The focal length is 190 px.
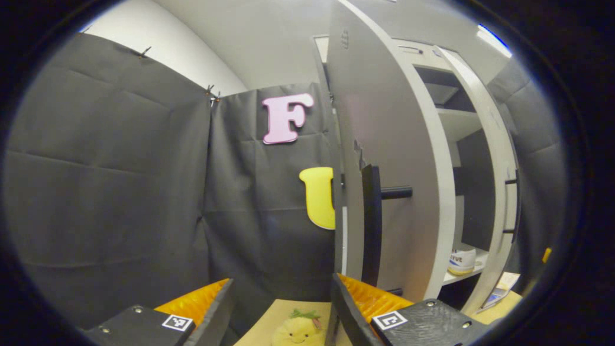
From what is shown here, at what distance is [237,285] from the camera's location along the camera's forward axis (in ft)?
2.66

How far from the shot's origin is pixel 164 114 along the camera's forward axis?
2.328ft

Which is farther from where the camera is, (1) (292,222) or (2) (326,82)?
(1) (292,222)

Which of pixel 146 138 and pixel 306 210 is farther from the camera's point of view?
pixel 306 210

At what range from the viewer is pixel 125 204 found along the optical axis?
0.45 metres

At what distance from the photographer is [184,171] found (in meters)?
0.82

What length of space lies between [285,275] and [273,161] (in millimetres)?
704

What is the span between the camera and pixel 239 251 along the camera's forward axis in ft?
2.84

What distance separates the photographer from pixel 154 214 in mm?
583

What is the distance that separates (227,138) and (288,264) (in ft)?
2.90

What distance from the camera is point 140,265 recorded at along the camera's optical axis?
1.404 feet

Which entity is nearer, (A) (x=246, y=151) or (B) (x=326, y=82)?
(B) (x=326, y=82)

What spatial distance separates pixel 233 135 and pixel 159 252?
0.83 meters

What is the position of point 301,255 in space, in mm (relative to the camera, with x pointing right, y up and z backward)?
(-21, -470, -874)

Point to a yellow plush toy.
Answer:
[297,335]

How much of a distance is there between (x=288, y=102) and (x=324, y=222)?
81.9 cm

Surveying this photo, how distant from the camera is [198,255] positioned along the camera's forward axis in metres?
0.78

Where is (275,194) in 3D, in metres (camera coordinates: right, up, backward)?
(-0.162, -0.124, -0.956)

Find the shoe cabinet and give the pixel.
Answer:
(454, 123)
